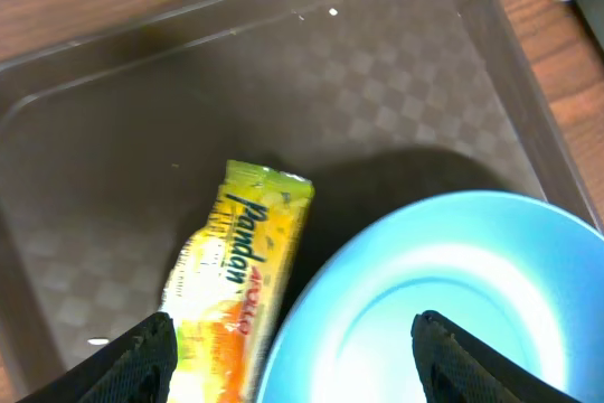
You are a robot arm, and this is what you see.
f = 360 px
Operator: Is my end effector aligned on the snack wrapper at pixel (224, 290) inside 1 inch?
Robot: no
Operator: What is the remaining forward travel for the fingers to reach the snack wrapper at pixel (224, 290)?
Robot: about 6.2 centimetres
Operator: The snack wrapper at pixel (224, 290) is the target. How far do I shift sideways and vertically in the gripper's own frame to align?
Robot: 3.0 centimetres to the left and 3.8 centimetres down
